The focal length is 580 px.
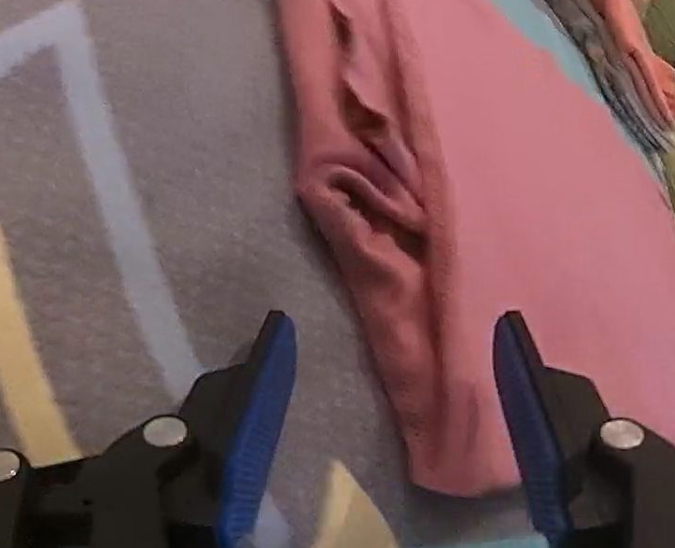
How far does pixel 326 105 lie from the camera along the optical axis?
0.154 meters

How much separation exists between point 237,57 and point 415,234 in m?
0.070

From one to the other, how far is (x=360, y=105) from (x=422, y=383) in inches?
3.08

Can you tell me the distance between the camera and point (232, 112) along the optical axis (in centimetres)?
14.1

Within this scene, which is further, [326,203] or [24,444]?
[326,203]

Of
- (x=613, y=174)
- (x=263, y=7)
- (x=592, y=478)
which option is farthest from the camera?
(x=613, y=174)

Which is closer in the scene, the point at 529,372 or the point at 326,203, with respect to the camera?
the point at 529,372

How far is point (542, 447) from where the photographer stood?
0.279ft

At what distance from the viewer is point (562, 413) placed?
8.8cm

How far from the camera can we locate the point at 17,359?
0.087m

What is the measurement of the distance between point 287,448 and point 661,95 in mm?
587

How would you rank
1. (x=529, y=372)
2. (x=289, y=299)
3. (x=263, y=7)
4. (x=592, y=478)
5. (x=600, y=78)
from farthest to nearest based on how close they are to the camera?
(x=600, y=78)
(x=263, y=7)
(x=289, y=299)
(x=529, y=372)
(x=592, y=478)

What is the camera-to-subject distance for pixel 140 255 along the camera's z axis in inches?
4.35

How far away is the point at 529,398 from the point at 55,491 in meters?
0.079

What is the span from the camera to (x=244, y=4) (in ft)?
0.527

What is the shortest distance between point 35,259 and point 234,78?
0.077 m

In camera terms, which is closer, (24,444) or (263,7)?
(24,444)

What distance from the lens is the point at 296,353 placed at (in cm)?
12.8

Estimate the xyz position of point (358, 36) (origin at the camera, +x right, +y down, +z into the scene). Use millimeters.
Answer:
(6, -74, 169)

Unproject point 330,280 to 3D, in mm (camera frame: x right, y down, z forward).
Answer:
(-2, 2, 143)

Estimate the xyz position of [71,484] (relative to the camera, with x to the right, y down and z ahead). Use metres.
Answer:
(-0.040, 0.032, 0.075)

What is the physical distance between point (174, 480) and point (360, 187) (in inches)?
3.73

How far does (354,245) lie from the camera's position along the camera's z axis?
0.145 m
